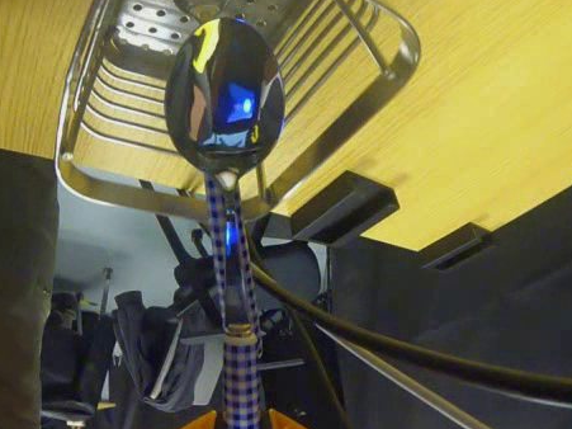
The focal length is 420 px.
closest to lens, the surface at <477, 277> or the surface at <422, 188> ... the surface at <422, 188>
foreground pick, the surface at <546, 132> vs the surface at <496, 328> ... the surface at <546, 132>
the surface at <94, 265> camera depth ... 1.713 metres
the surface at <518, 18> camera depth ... 0.187 metres
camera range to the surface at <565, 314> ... 0.640 metres
